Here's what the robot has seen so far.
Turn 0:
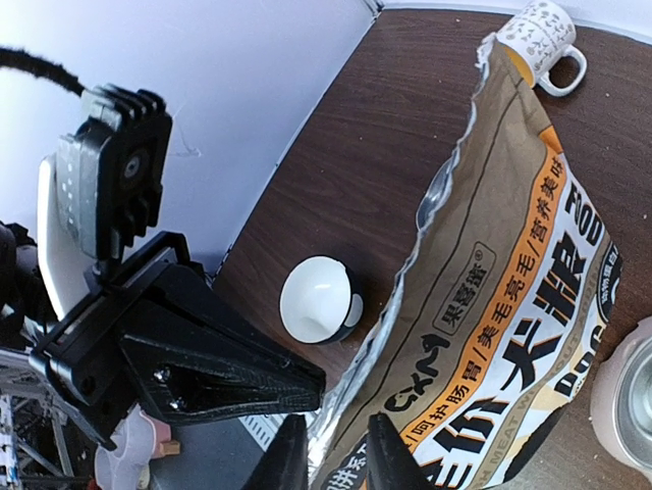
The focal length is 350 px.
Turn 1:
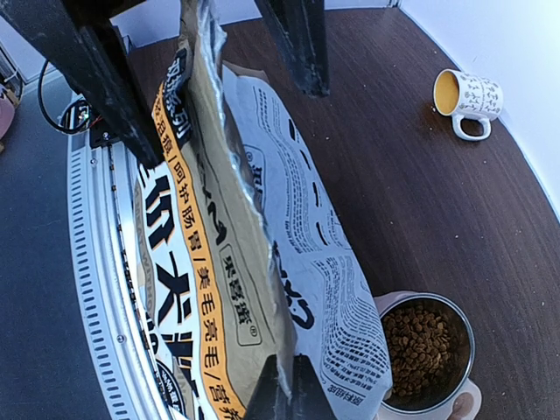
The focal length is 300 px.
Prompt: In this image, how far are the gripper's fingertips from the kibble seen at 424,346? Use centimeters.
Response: 25.4 cm

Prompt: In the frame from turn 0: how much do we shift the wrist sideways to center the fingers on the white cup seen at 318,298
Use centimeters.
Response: Left: 2.1 cm

